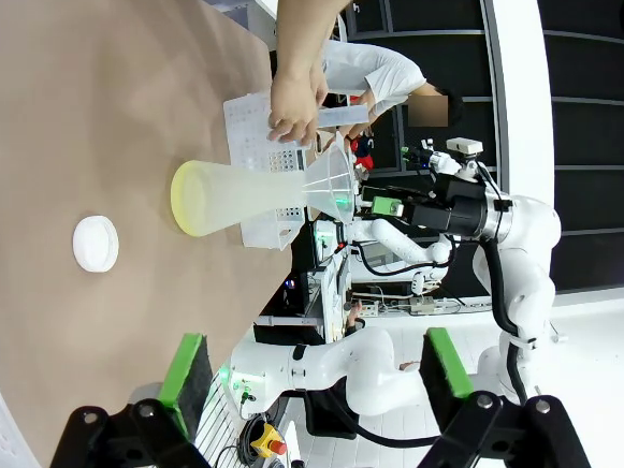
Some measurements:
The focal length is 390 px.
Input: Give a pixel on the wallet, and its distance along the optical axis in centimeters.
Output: I don't see the wallet anywhere in the frame.
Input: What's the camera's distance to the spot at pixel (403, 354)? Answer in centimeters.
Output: Approx. 428 cm.
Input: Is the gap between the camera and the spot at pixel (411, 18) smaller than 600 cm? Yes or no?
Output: Yes.
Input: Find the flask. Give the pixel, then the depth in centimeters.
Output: (245, 195), 47 cm
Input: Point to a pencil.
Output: I don't see a pencil.
